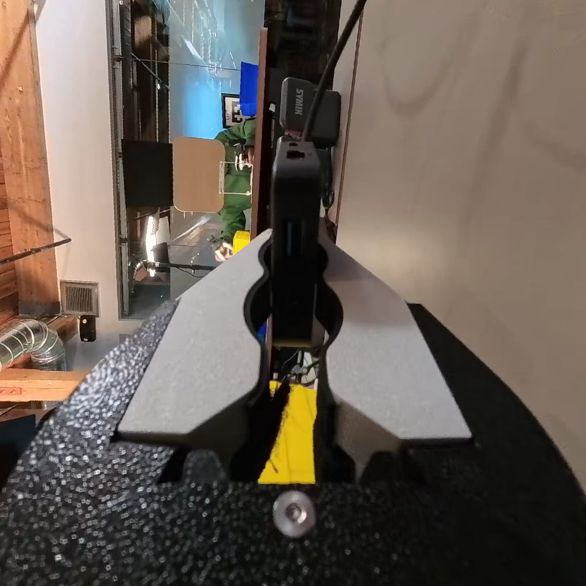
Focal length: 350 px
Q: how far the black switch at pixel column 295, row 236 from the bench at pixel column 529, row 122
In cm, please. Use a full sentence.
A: The black switch at pixel column 295, row 236 and the bench at pixel column 529, row 122 sit about 11.8 centimeters from each other.
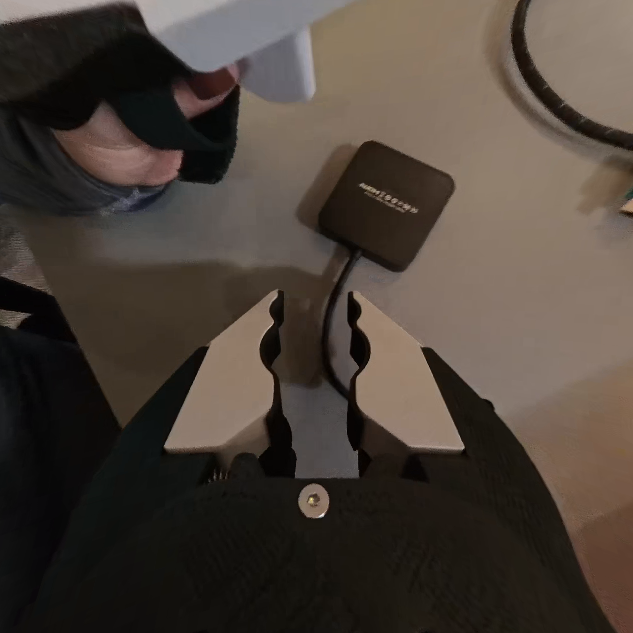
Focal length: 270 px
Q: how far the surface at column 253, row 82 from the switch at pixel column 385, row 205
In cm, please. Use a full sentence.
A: The surface at column 253, row 82 and the switch at pixel column 385, row 205 sit about 9.1 centimeters from each other.
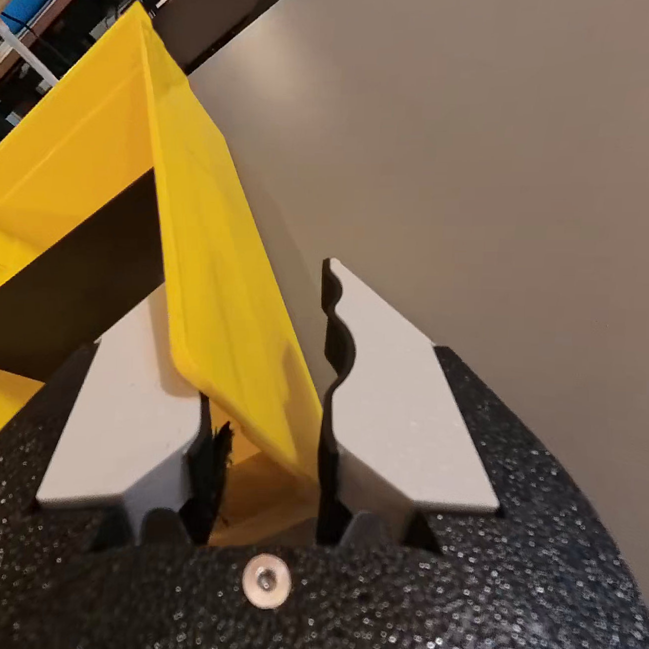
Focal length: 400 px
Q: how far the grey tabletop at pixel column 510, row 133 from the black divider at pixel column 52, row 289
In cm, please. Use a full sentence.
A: The grey tabletop at pixel column 510, row 133 and the black divider at pixel column 52, row 289 sit about 23.5 centimeters from each other.
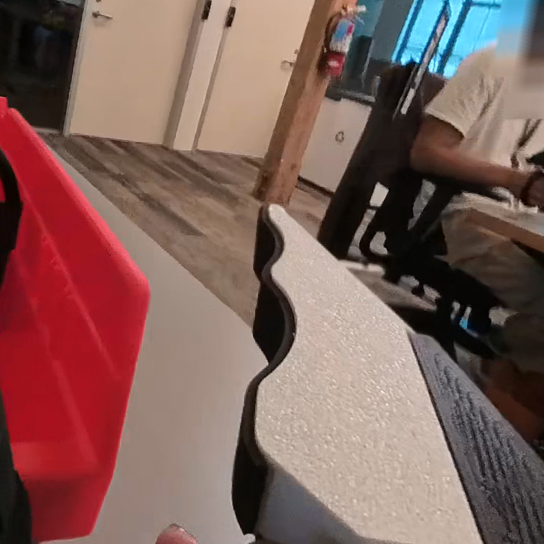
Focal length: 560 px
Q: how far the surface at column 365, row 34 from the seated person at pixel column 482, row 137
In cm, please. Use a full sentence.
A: The surface at column 365, row 34 and the seated person at pixel column 482, row 137 sit about 366.8 centimeters from each other.
